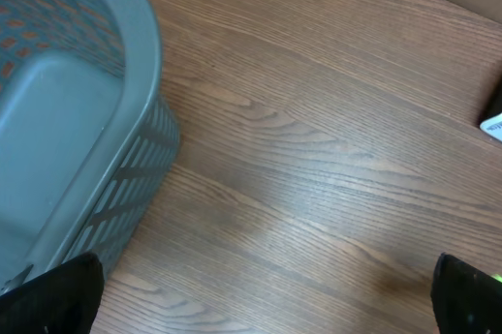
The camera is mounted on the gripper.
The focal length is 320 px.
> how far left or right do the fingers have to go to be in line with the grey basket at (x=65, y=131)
About 277 mm to the left.
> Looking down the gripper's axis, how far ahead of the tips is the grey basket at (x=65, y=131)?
Estimated 334 mm.
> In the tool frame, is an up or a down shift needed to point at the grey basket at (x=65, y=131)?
You'd move down.
